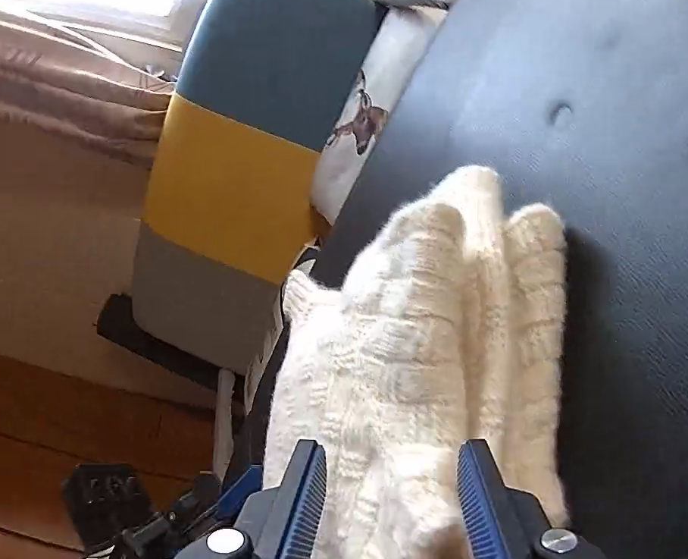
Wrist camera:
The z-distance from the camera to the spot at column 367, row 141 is 33.0 inches.
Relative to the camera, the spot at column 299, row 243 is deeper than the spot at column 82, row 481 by 34.9 inches.
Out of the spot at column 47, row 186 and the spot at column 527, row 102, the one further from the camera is the spot at column 47, row 186.
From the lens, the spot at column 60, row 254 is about 56.8 inches away.
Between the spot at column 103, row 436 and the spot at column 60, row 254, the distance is 28.3 inches.
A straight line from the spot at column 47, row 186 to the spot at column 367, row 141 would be 44.3 inches long.
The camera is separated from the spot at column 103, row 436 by 62.8 inches.
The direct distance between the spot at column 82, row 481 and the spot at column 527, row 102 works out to 16.9 inches.
